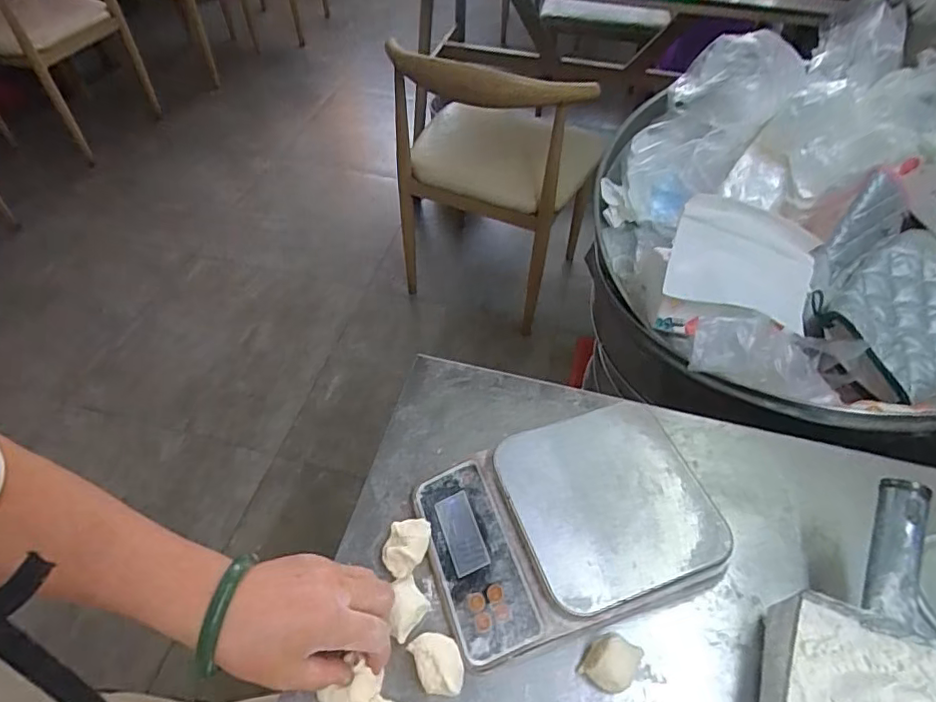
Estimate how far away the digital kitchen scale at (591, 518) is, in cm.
44.7
